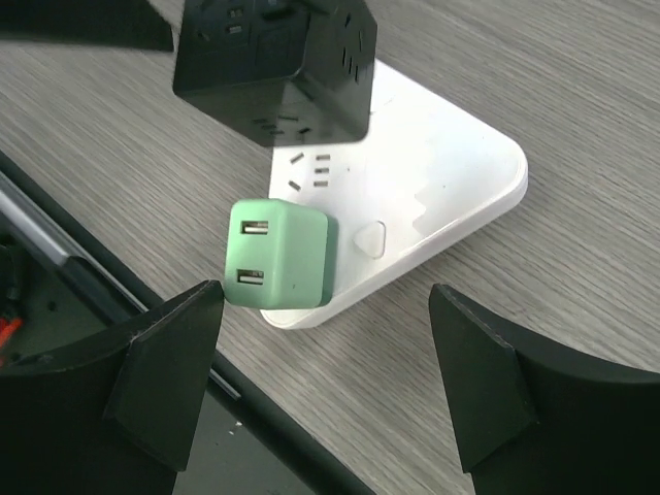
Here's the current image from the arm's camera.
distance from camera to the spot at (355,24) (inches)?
6.4 inches
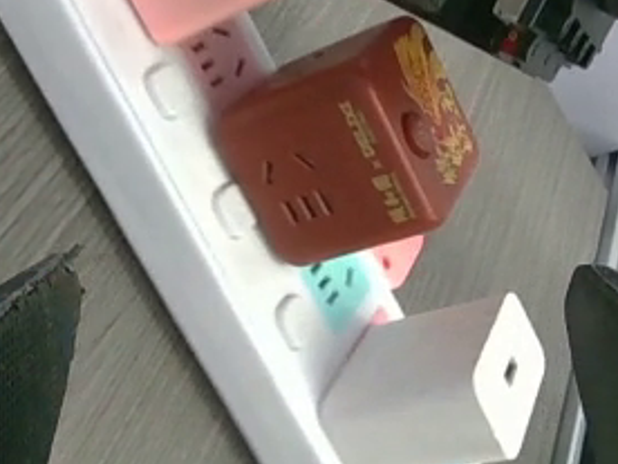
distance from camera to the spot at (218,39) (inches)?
11.3 inches
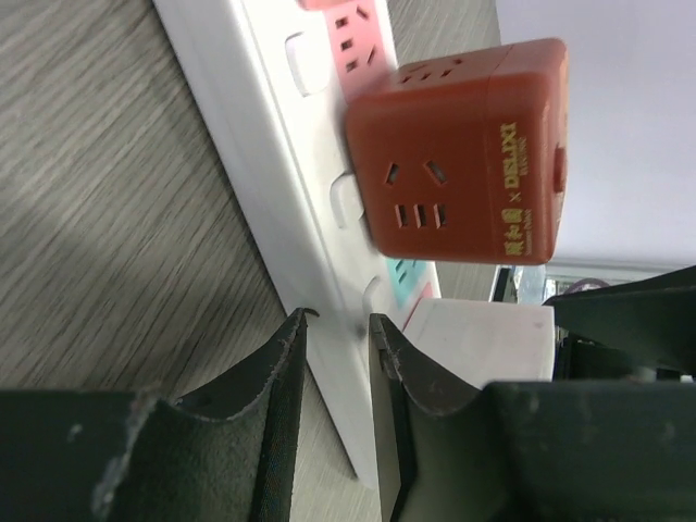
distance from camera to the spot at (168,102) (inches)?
4.5 inches
